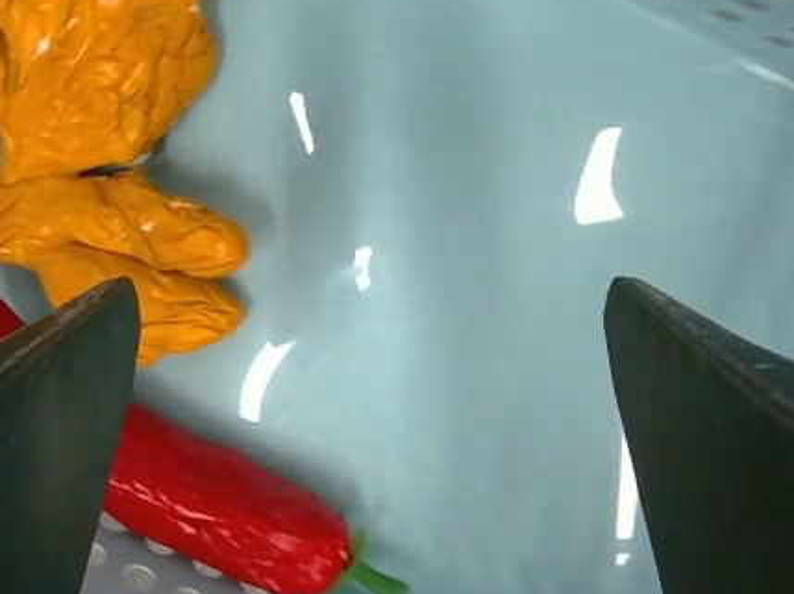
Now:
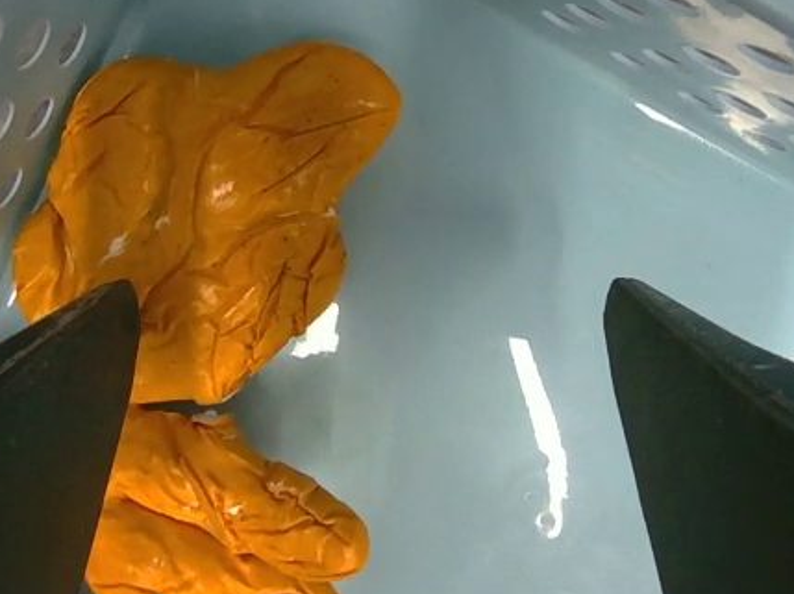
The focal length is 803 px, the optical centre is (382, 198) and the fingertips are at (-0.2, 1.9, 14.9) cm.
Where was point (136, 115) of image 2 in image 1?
out of view
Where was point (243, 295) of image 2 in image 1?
[134, 69]
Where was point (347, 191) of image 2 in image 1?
out of view
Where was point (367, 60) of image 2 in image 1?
out of view
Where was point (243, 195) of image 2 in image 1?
out of view
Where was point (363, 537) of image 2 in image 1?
[242, 236]
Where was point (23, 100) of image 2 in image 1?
out of view
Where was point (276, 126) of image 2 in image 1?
out of view
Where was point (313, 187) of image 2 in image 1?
out of view
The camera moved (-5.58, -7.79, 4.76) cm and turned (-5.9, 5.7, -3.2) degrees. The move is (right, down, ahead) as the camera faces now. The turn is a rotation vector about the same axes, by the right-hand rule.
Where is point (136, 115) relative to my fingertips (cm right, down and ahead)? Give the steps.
Match in image 1: out of view, so can't triangulate
Depth ≈ 14.1 cm
Right of the camera = (x - centre x) * depth / focal length = (136 - 382) * 14.1 / 803 = -4.3 cm
Down from the camera = (y - centre y) * depth / focal length = (115 - 198) * 14.1 / 803 = -1.5 cm
Offset = (right, down, depth) - fingertips = (-4.3, -1.5, 14.1) - (-0.2, 1.9, 14.9) = (-4.1, -3.4, -0.8) cm
Is that point where the fingertips would close? no
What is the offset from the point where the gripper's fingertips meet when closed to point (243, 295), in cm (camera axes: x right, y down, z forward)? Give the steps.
Match in image 1: (134, 69)
Lens distortion: small
Corrected for the turn = (134, 69) rotated by (5.9, -5.7, 3.2) degrees = (47, -41)
Shift in y = -41 - 295 = -336 px
Pixels from centre = -41 - 198 = -239 px
Depth = (focal length * move down - pixels from centre * move ahead) / shift = (803 * (-7.79) - (-239) * 4.76) / (-336) = (-6255.37 - (-1137.64)) / (-336) = -5117.73 / (-336) = 15.2 cm
Right of the camera = (x - centre x) * depth / focal length = (243 - 382) * 15.2 / 803 = -2.6 cm
Down from the camera = (y - centre y) * depth / focal length = (295 - 198) * 15.2 / 803 = 1.8 cm
Offset = (right, down, depth) - fingertips = (-2.6, 1.8, 15.2) - (-0.2, 1.9, 14.9) = (-2.4, -0.1, 0.3) cm
Is that point where the fingertips would close? maybe
